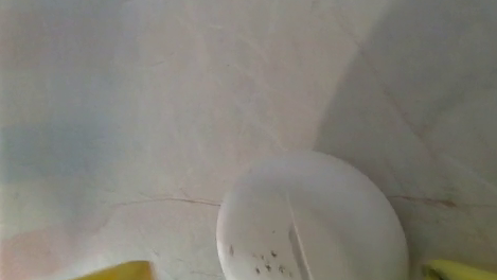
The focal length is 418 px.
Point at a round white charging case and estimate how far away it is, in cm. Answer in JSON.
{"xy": [312, 245], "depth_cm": 8.5}
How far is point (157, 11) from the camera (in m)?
0.156
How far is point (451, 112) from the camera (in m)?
0.088
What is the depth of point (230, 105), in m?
0.134
